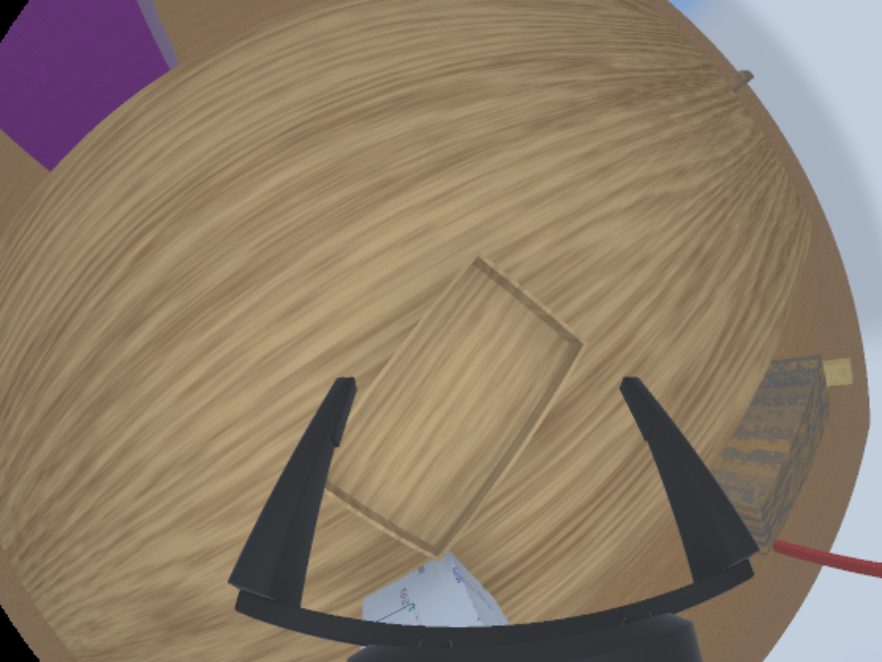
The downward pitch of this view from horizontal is 78°.
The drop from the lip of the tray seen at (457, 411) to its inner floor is 13 millimeters.
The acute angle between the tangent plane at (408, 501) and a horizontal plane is 0°.
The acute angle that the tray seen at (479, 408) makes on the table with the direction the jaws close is 54°.
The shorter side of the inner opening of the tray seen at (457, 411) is 82 millimeters.
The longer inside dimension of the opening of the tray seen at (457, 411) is 150 millimeters.
